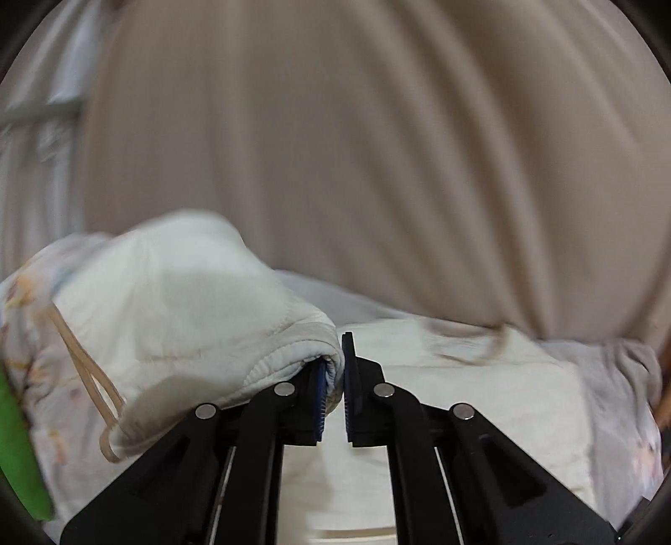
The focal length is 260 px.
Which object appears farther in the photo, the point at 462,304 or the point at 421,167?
the point at 462,304

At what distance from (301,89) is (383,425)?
34.9cm

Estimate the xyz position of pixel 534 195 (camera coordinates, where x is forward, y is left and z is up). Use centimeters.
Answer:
(27.0, -27.8, 10.9)

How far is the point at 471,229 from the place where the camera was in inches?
12.74

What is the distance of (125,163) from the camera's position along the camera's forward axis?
0.329 metres

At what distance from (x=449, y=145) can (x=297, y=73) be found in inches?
8.32

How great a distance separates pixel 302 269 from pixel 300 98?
0.274 m

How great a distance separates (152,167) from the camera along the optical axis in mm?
342

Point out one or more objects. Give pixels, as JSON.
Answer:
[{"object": "jacket", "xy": [517, 405]}]

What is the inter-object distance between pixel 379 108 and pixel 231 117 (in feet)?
0.673

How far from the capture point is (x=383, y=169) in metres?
0.309

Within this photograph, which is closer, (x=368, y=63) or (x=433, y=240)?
(x=368, y=63)

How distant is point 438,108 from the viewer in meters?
0.245

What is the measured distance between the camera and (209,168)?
0.347 metres

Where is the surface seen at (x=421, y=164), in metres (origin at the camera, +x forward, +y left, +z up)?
(0.291, -0.107, 0.135)

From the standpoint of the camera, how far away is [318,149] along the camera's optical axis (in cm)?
31.4

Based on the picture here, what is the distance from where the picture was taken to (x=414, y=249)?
1.207ft

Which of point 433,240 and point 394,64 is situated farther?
point 433,240
